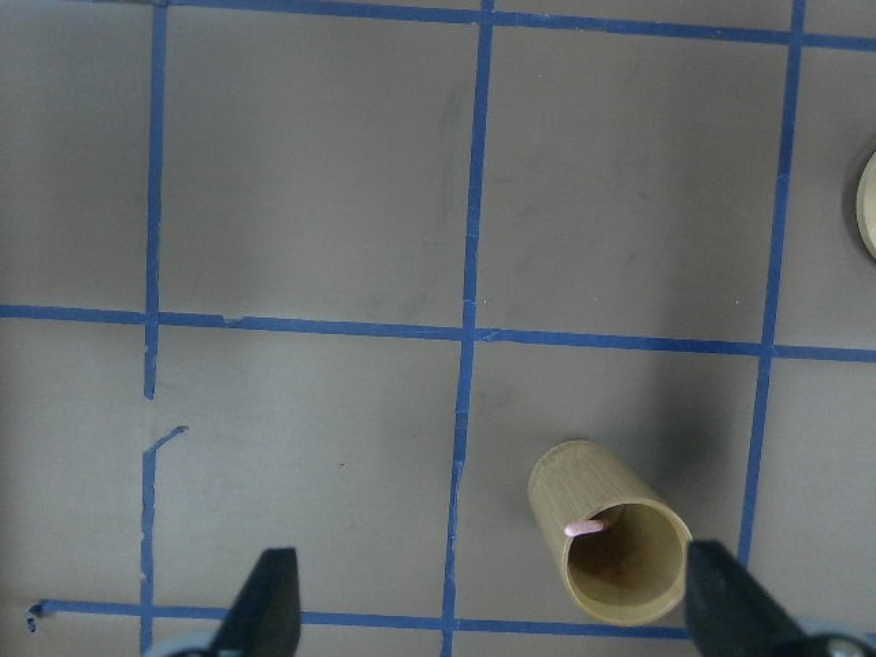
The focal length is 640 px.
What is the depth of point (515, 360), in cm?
50.3
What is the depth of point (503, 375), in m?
0.503
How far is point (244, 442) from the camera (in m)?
0.505
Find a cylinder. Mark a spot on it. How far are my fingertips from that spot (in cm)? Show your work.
Where the fingertips would meet: pixel (487, 557), depth ≈ 16.0 cm
Cylinder: pixel (622, 571), depth ≈ 44.9 cm
Ahead = object depth - fingertip depth = 44.9 - 16.0 = 28.9 cm
Right of the fingertips ≈ 11.6 cm
Down from the fingertips ≈ 11.4 cm
Total distance = sqrt(ahead^2 + right^2 + down^2) = sqrt(28.9^2 + 11.6^2 + 11.4^2) = 33.2 cm
